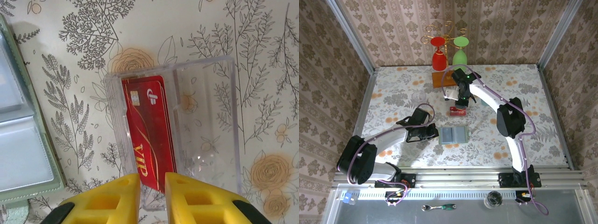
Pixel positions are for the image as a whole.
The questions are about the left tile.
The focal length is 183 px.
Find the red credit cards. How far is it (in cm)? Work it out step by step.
Position in the image: (149, 131)
Edges: (142, 77), (158, 190)
Apparent span = sqrt((158 - 142)^2 + (190 - 77)^2) = 114 px
Actual span ≈ 8.8 cm
Distance from the camera = focal length * actual span / apparent span = 183 * 8.8 / 114 = 14.1 cm
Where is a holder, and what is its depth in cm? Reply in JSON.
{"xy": [23, 140], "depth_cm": 15.8}
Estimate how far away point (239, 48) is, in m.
0.16
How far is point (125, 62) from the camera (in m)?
0.16
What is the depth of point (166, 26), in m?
0.15
